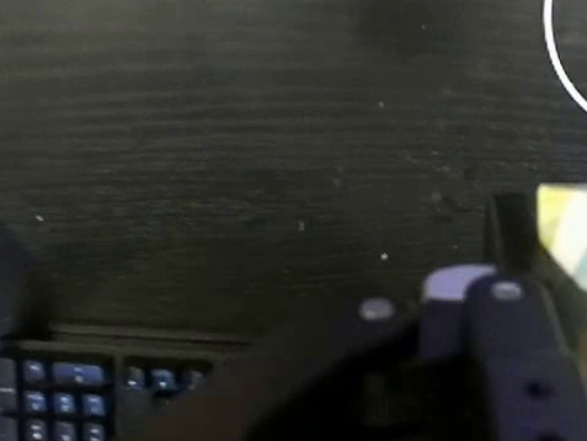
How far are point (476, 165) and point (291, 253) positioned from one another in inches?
4.96

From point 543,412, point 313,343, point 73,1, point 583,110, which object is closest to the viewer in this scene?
point 543,412

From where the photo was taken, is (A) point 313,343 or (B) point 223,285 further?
(B) point 223,285

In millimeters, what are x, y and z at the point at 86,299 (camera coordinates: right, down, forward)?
(-132, 50, 596)

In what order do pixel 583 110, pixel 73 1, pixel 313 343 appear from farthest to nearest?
1. pixel 73 1
2. pixel 583 110
3. pixel 313 343

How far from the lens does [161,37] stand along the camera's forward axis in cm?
54.0

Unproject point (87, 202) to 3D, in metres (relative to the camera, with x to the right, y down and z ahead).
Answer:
(-0.128, -0.012, 0.579)

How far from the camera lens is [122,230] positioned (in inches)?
22.76

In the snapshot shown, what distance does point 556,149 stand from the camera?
0.507 metres

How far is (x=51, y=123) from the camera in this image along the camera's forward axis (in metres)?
0.570

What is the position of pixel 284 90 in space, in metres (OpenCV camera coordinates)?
(-0.005, -0.077, 0.533)

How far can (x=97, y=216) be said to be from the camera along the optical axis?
1.901 ft

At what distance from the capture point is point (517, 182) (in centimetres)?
51.7

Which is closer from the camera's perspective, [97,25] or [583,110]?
[583,110]

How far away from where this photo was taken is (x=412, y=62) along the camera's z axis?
20.14 inches

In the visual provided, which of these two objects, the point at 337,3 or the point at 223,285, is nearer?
the point at 337,3

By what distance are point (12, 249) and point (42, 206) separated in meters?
0.037

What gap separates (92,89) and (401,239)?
0.685 ft

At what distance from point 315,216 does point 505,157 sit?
11.9cm

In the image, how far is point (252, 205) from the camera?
55.5 cm

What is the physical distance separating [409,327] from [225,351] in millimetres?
450

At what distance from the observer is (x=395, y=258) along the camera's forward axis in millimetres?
545
